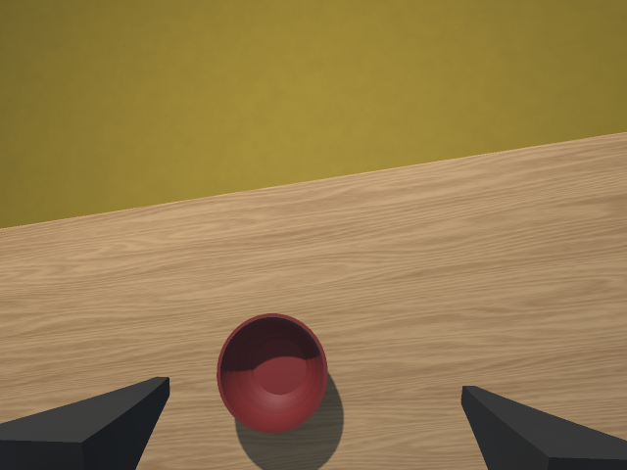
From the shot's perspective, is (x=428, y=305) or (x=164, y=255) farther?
(x=164, y=255)

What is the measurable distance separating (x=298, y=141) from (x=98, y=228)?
1.079 metres

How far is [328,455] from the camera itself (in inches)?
11.93

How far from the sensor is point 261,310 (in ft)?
1.102

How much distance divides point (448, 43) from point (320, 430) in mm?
1485

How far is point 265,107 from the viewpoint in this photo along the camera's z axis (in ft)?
4.708

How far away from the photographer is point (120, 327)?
0.350 meters

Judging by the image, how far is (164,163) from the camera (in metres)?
1.439

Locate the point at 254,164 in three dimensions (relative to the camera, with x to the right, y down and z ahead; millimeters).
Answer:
(-222, -266, 1388)

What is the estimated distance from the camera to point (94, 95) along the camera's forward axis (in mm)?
1551

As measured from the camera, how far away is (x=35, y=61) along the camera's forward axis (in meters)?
1.632

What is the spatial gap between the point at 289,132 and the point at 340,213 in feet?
3.673

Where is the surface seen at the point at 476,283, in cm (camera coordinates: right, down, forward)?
(14.0, 4.1, 31.7)

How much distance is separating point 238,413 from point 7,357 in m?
0.248

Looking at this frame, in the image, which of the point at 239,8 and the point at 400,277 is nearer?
the point at 400,277

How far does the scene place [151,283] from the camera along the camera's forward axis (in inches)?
13.98

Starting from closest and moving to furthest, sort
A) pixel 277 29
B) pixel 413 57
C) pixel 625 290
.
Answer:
1. pixel 625 290
2. pixel 413 57
3. pixel 277 29

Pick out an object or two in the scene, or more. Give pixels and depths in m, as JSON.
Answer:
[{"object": "bowl", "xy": [271, 373], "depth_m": 0.319}]
